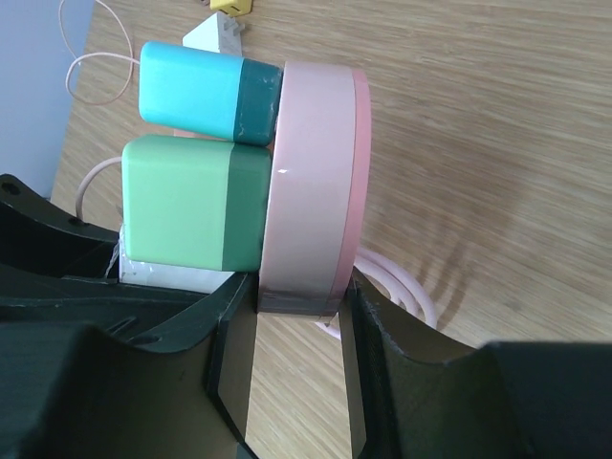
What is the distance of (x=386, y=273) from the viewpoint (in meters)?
0.25

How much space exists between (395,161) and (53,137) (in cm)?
68.3

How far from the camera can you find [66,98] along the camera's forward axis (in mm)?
671

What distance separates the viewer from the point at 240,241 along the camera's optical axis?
118 millimetres

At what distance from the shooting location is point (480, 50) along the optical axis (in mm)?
247

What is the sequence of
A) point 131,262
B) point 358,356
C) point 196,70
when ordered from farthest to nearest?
point 131,262
point 196,70
point 358,356

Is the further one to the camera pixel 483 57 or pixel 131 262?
pixel 483 57

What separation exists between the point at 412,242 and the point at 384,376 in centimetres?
21.3

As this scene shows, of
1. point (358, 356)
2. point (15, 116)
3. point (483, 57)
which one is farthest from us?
point (15, 116)

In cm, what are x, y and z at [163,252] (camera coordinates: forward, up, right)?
(12.0, -0.8, -4.6)

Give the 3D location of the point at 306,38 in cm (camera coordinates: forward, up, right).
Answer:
(33.4, 17.1, -0.1)

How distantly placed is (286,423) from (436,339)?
307mm

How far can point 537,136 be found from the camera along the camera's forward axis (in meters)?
0.23

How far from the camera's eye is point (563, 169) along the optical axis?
0.22m

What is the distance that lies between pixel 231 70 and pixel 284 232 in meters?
0.05

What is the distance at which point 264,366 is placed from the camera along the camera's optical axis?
351mm

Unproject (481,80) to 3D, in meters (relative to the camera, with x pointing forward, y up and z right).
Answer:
(0.246, 0.098, 0.115)

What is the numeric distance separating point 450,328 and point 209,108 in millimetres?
214

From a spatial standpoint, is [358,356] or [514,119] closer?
[358,356]

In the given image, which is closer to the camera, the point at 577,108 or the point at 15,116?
the point at 577,108

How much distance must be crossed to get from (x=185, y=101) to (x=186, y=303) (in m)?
0.08

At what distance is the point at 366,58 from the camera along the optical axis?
298 millimetres

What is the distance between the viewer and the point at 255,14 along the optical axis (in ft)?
1.22
